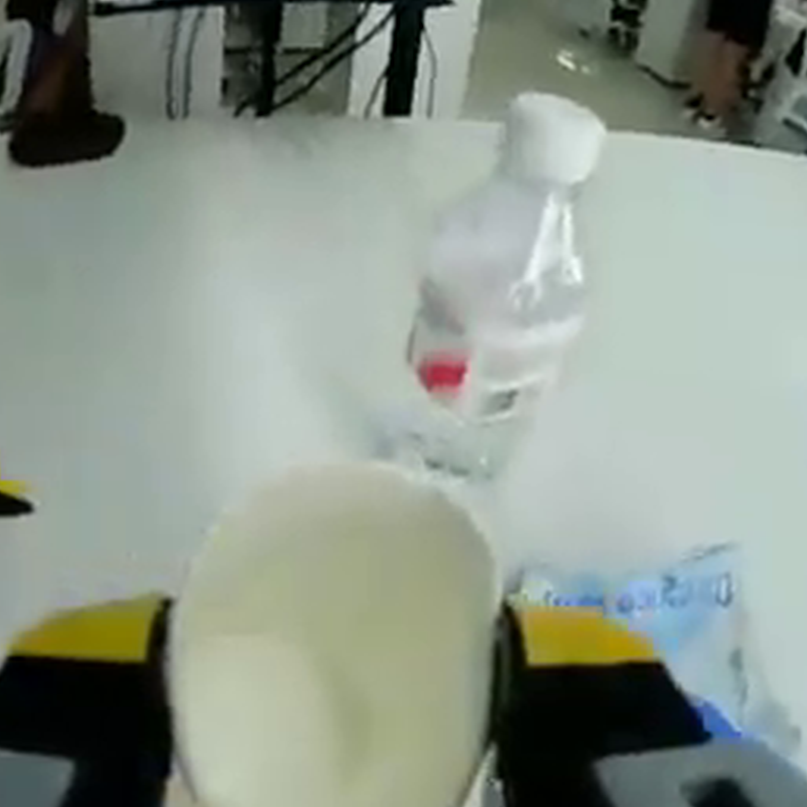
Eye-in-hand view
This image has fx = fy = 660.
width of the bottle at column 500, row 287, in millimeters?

It's about 57 millimeters across.

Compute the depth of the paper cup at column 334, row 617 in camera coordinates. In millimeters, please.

The depth is 110 millimeters.

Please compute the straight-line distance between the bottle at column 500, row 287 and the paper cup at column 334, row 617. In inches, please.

Straight line: 5.2 inches.

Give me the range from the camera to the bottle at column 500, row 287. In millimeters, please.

It's roughly 211 millimeters from the lens.

